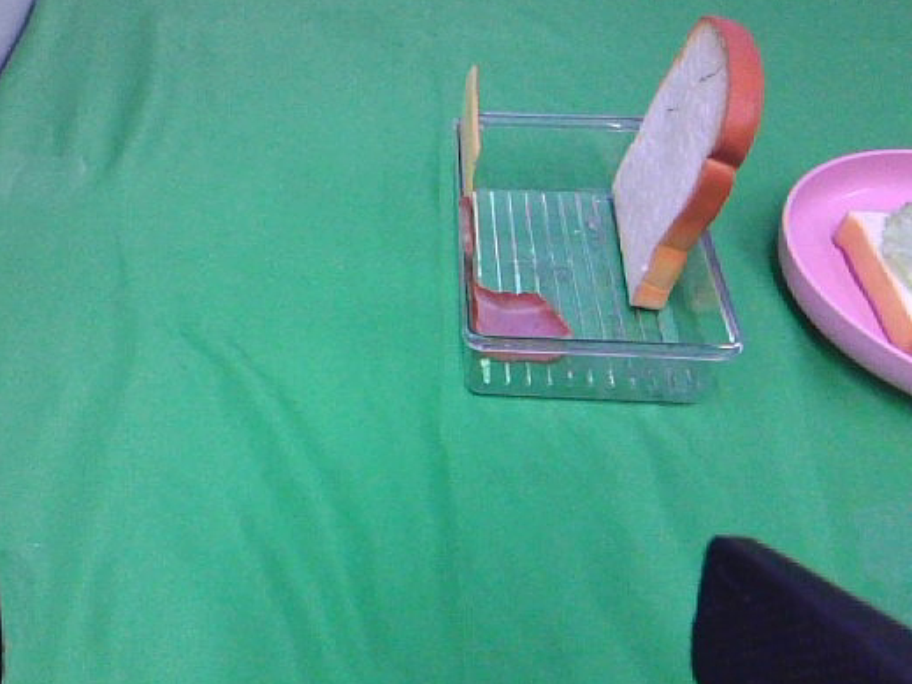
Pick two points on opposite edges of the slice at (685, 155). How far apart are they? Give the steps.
Real span ≈ 13.9 cm
Edges: (625, 276), (748, 31)
Apparent span = √((748 − 625)² + (276 − 31)²) = 274 px
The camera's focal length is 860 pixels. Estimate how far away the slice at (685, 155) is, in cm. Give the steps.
Depth = focal length × real span ÷ apparent span = 860 × 13.9 ÷ 274 = 43.6 cm
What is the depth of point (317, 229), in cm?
54.3
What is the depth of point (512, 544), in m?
0.403
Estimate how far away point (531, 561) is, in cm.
39.7
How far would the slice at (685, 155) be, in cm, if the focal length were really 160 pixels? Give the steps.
Depth = focal length × real span ÷ apparent span = 160 × 13.9 ÷ 274 = 8.1 cm
